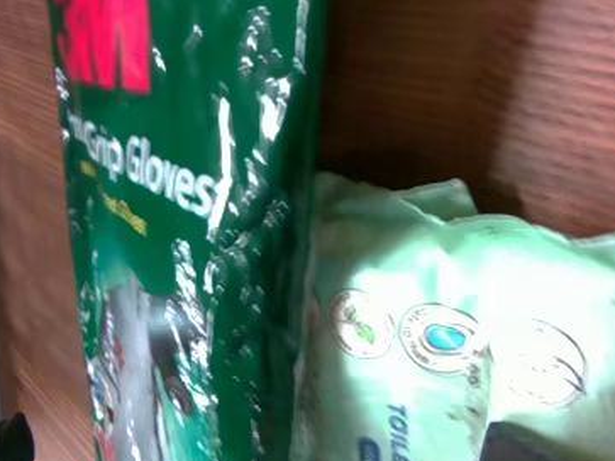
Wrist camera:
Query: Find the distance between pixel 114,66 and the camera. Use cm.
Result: 11.1 centimeters.
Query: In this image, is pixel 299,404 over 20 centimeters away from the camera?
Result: No.
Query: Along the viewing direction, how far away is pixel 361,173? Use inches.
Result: 5.0 inches.
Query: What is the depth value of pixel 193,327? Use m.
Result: 0.106 meters.
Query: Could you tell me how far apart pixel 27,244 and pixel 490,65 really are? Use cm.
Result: 22.3 centimeters.
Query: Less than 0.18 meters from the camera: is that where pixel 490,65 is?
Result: Yes.
